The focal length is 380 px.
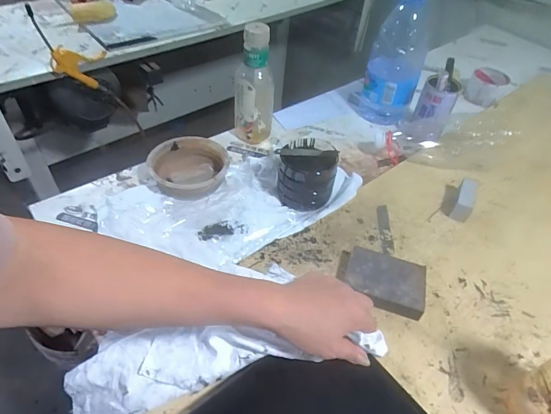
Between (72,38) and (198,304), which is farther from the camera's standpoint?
(72,38)

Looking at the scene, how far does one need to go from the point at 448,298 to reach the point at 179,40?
2.959ft

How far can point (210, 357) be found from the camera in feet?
1.318

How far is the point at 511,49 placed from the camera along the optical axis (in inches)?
45.24

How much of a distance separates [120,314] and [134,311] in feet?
0.037

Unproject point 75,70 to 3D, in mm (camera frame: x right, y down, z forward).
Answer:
(-470, -321, 898)

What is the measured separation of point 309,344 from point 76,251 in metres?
0.227

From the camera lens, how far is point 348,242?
0.563m

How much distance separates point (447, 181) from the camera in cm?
67.5

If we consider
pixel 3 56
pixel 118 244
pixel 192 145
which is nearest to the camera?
pixel 118 244

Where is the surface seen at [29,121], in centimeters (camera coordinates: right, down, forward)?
(-89.9, -31.3, 139.6)

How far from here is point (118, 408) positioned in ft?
1.284

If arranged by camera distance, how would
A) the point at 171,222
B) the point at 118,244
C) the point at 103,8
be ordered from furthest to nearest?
the point at 103,8 → the point at 171,222 → the point at 118,244

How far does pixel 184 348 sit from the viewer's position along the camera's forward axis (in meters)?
0.416

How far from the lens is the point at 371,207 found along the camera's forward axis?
0.618m

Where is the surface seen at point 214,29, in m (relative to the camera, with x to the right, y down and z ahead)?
(-0.167, -0.484, 1.039)

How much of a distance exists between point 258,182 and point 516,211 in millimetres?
445

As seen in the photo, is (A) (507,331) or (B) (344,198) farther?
(B) (344,198)

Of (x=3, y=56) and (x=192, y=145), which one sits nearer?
(x=192, y=145)

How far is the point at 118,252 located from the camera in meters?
0.317

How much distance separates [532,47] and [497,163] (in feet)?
2.273

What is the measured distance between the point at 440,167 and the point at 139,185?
53.3 centimetres

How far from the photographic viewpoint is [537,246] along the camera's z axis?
0.601 metres
